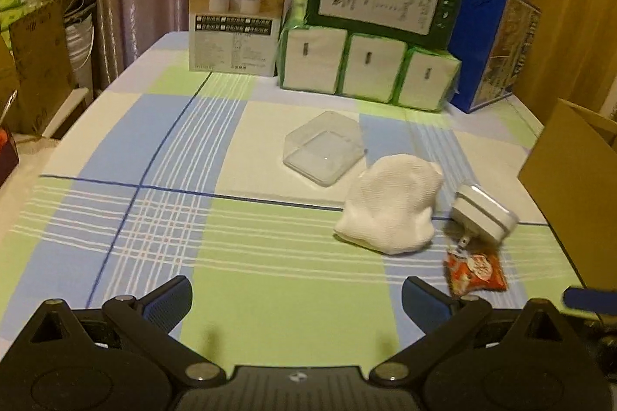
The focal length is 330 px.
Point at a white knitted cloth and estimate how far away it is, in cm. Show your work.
Position in the image: (389, 204)
Edges: (377, 250), (409, 155)
Span in pixels = √((409 - 377)² + (250 - 155)²) = 100 px
Actual span ≈ 8.3 cm
Distance = focal length · actual span / span in pixels = 330 · 8.3 / 100 = 27.4 cm
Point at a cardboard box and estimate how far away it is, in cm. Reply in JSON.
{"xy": [492, 37], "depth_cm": 38.2}
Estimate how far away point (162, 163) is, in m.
0.30
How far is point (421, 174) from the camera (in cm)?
25.7
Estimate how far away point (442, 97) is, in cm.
43.5
